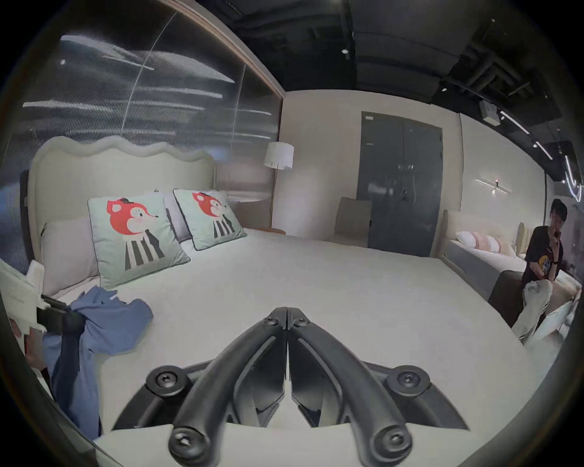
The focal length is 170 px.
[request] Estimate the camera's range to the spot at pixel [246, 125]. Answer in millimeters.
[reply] 1838 mm
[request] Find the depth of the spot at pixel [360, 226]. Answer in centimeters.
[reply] 175.4 cm
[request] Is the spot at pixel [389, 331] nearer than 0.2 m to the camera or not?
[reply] no
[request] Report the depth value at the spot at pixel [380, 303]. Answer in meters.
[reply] 0.507 m
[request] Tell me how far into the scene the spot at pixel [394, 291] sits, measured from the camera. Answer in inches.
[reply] 22.8 in
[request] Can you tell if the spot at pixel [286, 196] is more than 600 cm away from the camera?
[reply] no
